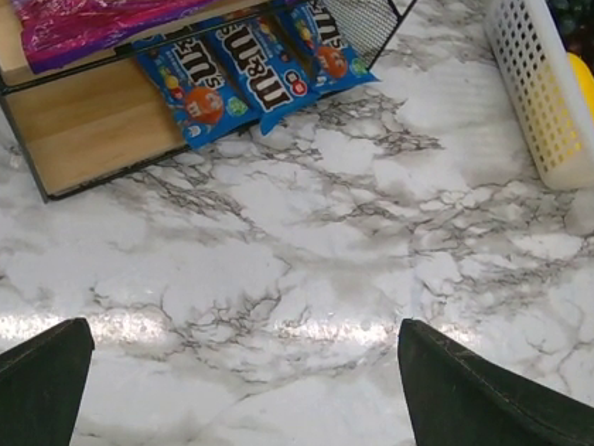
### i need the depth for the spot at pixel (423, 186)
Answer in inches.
roughly 20.3 inches

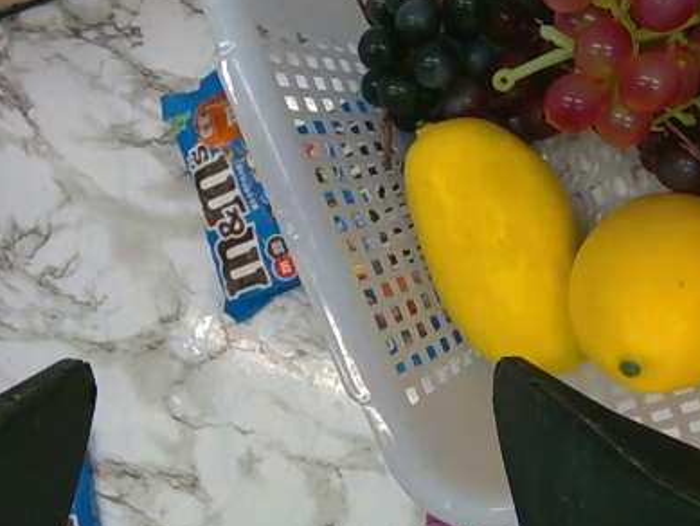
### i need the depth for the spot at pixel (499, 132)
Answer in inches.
roughly 11.5 inches

